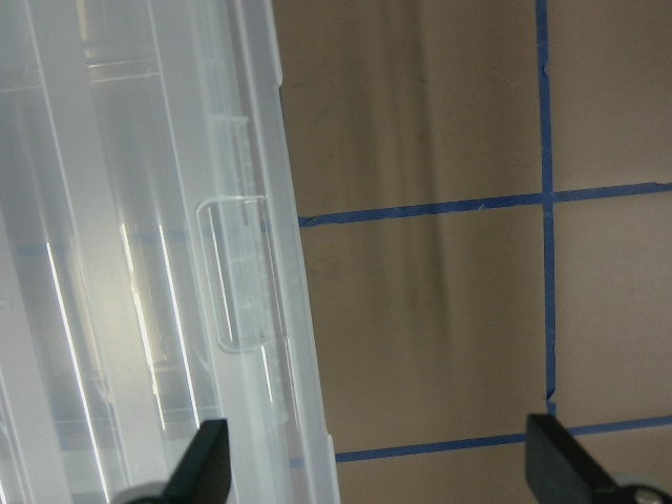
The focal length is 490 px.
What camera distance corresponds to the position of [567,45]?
43.1cm

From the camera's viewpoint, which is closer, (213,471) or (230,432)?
(213,471)

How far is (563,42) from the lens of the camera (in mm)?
430

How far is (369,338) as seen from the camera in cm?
46.9

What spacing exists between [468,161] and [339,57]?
0.147 meters

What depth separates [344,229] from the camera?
0.450 m

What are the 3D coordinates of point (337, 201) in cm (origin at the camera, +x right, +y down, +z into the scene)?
(-0.1, -4.7, 44.6)

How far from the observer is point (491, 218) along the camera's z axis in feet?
1.490

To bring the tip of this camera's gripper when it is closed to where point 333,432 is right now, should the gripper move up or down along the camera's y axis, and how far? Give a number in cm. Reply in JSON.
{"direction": "down", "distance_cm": 12.1}

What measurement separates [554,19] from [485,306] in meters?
0.264

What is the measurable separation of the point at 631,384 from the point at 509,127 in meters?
0.287

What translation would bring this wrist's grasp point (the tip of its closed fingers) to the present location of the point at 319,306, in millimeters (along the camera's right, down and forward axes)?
(-29, -7, 302)

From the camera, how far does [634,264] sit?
467 millimetres

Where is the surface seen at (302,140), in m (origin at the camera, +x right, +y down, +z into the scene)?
(-0.031, -0.100, 0.435)

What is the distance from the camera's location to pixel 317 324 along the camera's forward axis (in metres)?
0.465

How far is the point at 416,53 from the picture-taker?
1.401 feet

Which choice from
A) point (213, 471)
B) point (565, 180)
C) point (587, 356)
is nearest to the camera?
point (213, 471)

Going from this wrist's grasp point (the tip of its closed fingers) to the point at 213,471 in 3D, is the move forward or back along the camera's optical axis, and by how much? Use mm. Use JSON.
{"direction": "back", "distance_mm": 32}

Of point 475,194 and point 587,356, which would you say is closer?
point 475,194

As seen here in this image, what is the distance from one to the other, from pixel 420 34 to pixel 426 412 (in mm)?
354

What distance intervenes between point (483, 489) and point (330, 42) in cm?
46.1

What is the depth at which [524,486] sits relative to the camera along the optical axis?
0.504m

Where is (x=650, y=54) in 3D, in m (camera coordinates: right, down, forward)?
(0.280, -0.178, 0.435)

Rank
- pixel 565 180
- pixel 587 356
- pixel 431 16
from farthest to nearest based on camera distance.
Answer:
pixel 587 356, pixel 565 180, pixel 431 16

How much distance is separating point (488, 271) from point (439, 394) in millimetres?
131

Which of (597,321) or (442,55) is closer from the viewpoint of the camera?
(442,55)

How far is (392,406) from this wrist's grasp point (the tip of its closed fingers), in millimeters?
338
